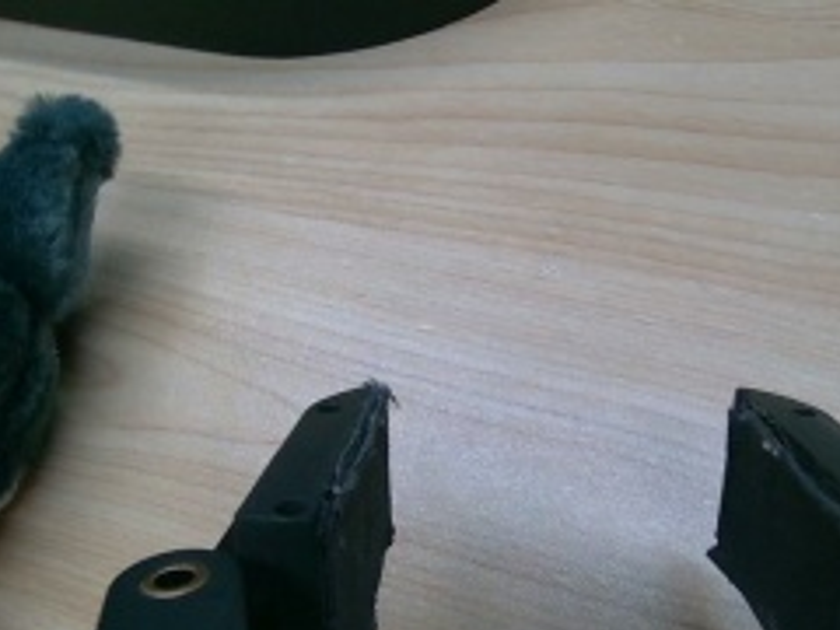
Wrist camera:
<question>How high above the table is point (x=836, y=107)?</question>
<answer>It's 0.0 inches up.</answer>
